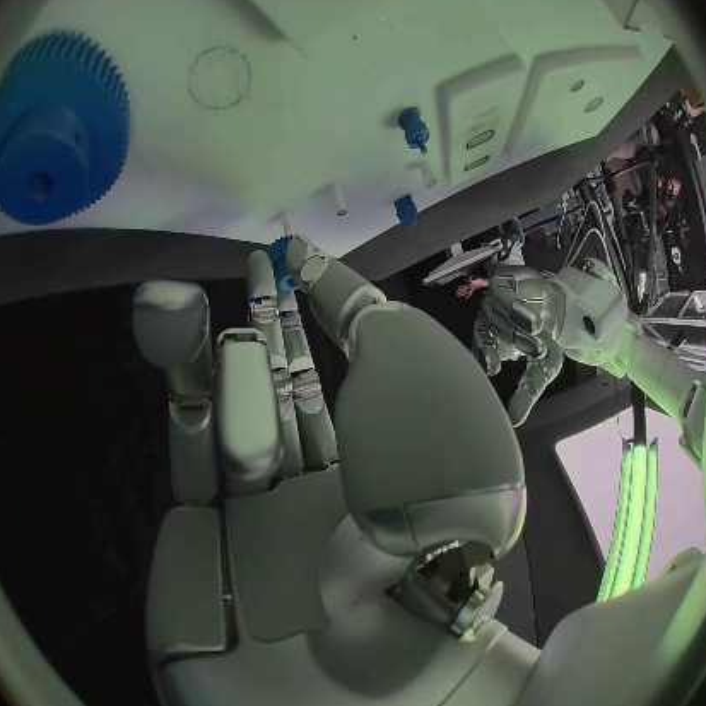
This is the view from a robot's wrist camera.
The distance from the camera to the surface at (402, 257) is 498 mm.
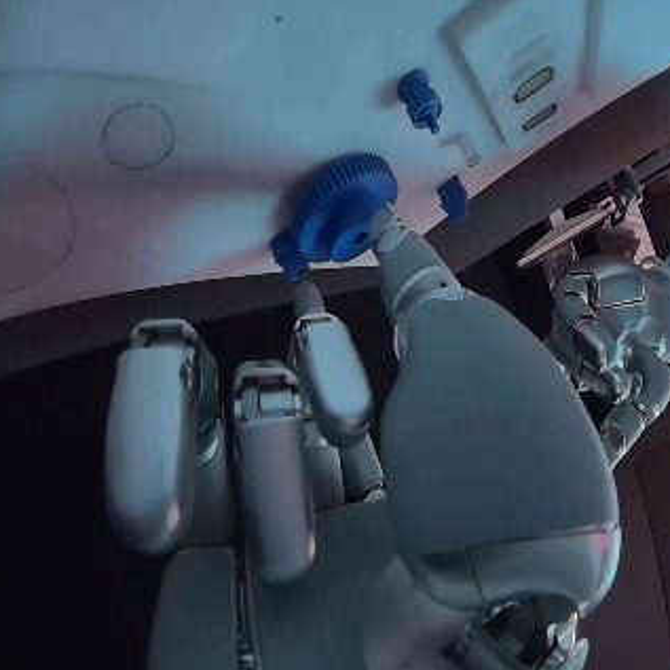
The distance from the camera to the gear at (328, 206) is 132 mm.
